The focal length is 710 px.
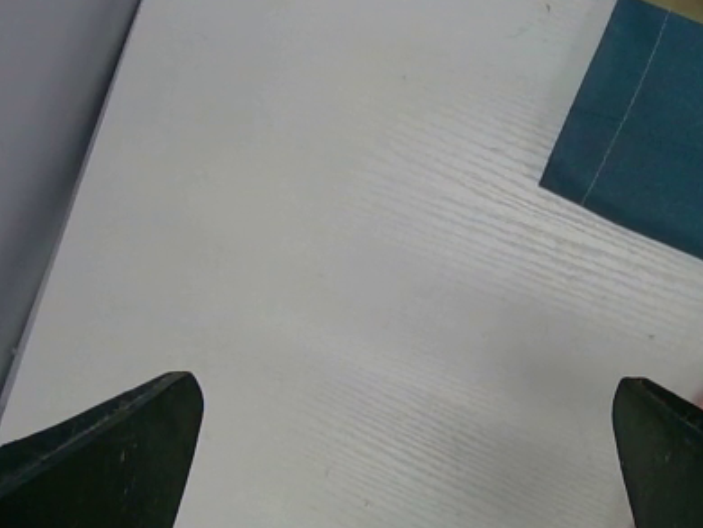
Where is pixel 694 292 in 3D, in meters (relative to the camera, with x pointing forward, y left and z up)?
(0.299, -0.153, -0.013)

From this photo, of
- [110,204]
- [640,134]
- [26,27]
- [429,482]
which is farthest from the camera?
[110,204]

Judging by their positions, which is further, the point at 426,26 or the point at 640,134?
the point at 426,26

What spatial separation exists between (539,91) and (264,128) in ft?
0.443

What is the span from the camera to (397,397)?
0.336 metres

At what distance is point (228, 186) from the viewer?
364 millimetres

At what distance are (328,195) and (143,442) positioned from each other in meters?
0.235

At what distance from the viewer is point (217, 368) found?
14.30 inches

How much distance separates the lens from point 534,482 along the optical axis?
1.037ft

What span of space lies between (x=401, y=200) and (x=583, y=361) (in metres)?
0.114

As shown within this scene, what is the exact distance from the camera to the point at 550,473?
31.4cm

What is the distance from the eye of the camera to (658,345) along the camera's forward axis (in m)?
0.302

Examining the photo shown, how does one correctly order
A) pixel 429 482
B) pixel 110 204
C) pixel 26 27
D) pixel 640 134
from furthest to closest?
pixel 110 204
pixel 26 27
pixel 429 482
pixel 640 134

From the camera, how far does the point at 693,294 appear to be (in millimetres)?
299

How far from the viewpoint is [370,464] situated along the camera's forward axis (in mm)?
339

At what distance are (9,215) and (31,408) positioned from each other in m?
0.103

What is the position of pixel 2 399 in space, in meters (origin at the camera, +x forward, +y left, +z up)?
(0.403, 0.190, -0.075)

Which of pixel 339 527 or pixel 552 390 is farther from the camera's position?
pixel 339 527

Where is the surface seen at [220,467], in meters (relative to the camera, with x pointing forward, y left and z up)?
(0.361, 0.066, -0.104)

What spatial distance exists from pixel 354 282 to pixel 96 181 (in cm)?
14.9

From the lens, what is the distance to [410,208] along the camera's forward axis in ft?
1.106

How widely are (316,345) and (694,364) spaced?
177 millimetres
